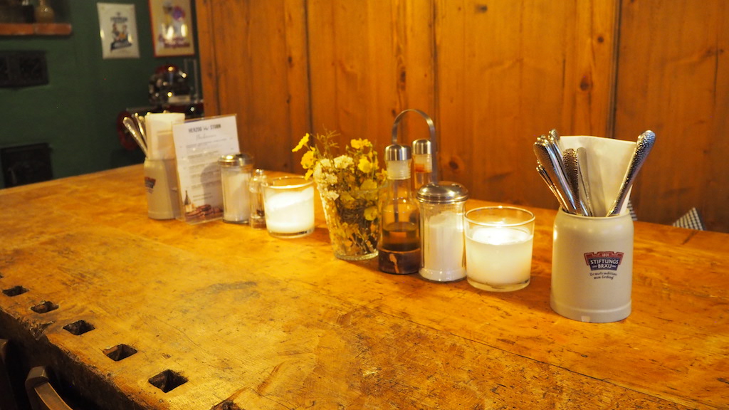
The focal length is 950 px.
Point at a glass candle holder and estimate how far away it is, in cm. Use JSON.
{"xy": [498, 248], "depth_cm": 115.9}
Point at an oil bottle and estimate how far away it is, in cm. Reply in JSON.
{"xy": [398, 216], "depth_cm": 126.6}
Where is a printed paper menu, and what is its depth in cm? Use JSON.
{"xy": [203, 164], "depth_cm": 156.1}
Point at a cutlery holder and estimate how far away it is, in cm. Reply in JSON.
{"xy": [592, 267], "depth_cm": 107.5}
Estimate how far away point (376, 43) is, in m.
2.132
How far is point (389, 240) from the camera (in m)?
1.266
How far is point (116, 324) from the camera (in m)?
1.145
